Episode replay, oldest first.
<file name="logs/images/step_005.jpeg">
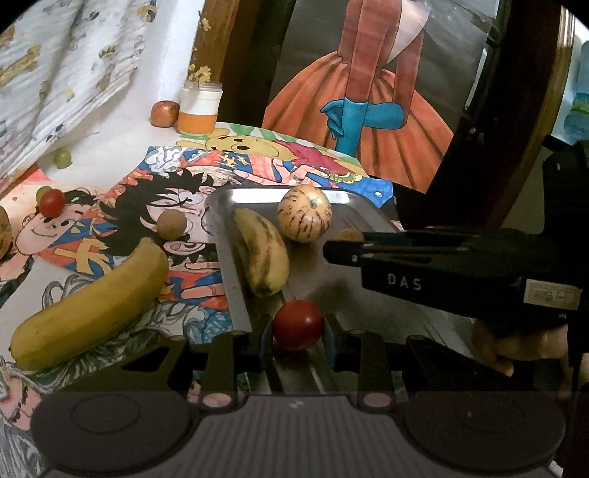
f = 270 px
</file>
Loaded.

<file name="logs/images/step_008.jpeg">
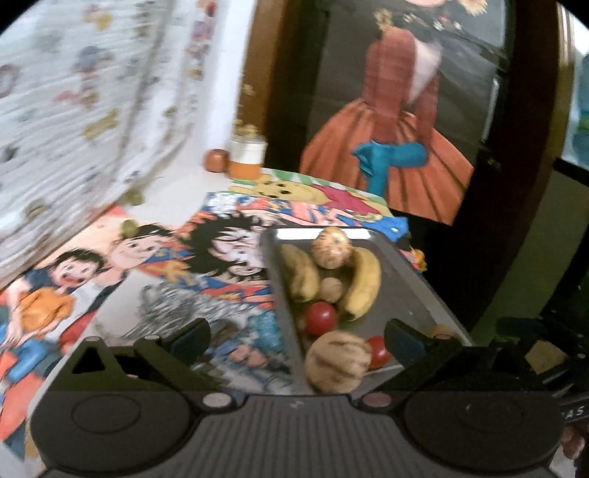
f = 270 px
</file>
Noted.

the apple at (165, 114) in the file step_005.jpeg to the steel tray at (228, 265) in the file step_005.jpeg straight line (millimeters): 447
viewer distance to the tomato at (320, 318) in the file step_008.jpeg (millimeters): 247
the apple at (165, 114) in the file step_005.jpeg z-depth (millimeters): 455
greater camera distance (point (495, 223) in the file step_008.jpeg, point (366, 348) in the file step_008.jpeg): point (495, 223) in the file step_008.jpeg
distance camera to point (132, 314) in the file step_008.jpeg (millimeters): 222
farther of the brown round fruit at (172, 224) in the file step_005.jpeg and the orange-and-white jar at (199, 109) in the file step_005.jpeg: orange-and-white jar
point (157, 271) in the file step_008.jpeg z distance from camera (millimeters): 283
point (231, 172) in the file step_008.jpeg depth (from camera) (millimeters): 613
